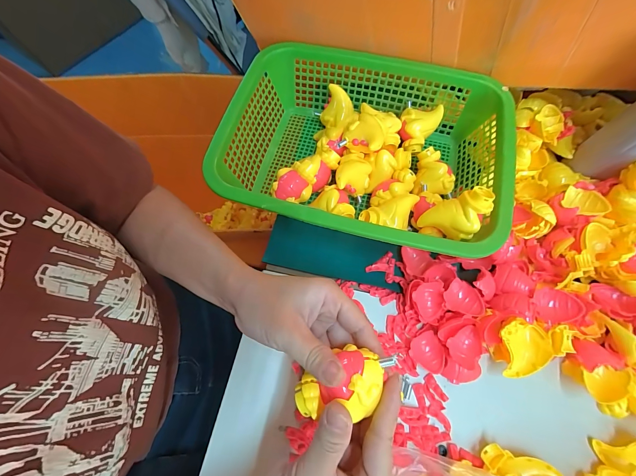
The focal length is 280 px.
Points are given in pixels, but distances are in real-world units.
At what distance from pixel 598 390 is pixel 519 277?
12.9cm

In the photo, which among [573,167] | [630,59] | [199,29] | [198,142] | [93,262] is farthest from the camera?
[198,142]

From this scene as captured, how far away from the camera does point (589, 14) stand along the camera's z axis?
0.28m

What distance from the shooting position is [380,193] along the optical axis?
1.224 ft

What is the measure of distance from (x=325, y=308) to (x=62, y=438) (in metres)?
0.21

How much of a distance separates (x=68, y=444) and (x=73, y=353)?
6.2 centimetres

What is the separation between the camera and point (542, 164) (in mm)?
398

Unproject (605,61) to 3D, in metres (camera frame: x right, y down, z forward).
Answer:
(0.320, -0.197, 0.316)

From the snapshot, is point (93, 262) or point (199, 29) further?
point (199, 29)

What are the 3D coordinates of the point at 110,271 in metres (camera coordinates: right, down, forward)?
(-0.168, 0.028, 0.231)

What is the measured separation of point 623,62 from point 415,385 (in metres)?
0.43

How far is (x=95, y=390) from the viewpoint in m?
0.23

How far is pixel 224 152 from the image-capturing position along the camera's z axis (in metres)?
0.35

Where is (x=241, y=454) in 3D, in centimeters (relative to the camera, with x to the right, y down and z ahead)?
(-8.0, 22.8, 29.9)

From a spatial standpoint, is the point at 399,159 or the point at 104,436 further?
the point at 399,159

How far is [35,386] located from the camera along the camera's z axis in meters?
0.19

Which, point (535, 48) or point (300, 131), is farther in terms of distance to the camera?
point (300, 131)

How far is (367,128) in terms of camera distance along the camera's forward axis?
35.9cm

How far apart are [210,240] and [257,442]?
8.77 inches

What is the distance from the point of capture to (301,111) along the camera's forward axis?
0.47 m

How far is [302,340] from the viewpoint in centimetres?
20.5

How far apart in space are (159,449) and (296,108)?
49.6 centimetres

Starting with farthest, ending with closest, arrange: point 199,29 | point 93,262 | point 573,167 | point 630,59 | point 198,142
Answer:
point 198,142 → point 199,29 → point 573,167 → point 630,59 → point 93,262
